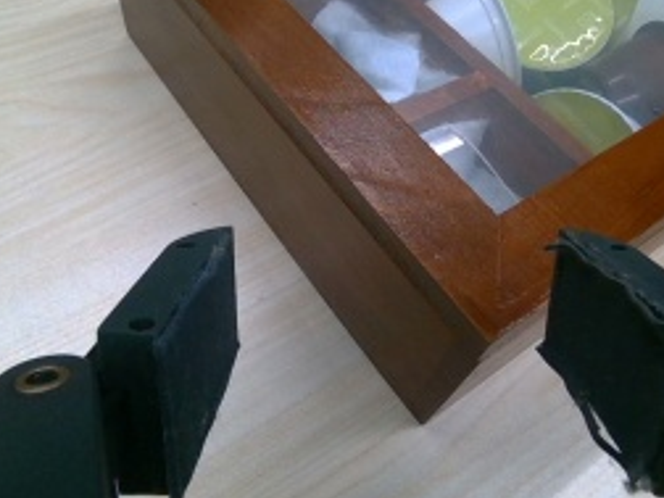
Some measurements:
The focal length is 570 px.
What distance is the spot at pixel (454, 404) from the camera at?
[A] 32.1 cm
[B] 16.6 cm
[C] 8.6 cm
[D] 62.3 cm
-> B
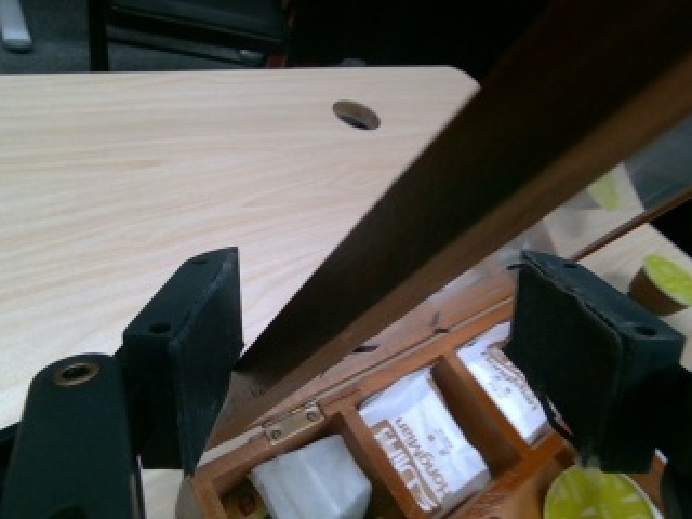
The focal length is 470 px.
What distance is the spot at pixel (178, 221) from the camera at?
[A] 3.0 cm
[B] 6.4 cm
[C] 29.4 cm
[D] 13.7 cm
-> C
